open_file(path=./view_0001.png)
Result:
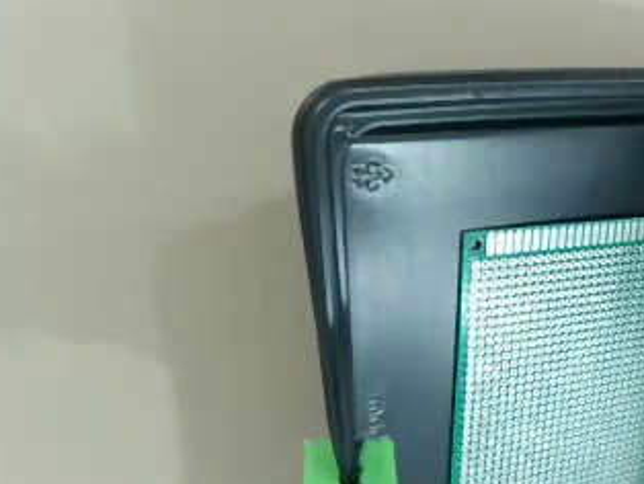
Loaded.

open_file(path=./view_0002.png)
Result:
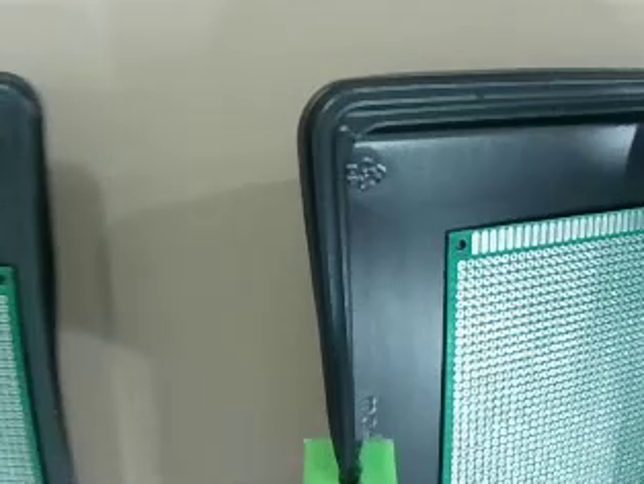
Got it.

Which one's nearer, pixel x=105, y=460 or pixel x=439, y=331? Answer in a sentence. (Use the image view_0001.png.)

That's pixel x=439, y=331.

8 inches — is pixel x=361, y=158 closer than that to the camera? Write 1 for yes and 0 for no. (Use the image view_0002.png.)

1

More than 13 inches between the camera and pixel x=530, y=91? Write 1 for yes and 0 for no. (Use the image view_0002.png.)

0

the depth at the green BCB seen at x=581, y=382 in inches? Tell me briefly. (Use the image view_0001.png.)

Estimated at 7.1 inches.

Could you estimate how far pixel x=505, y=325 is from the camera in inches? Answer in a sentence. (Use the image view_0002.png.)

It's roughly 6.9 inches from the lens.

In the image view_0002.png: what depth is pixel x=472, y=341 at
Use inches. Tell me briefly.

Roughly 6.8 inches.

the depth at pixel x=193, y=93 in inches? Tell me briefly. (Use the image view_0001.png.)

Roughly 6.9 inches.

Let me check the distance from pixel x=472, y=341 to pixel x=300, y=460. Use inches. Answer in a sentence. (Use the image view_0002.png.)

I'd say 2.5 inches.

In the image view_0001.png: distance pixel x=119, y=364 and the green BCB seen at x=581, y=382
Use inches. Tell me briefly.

roughly 4.8 inches

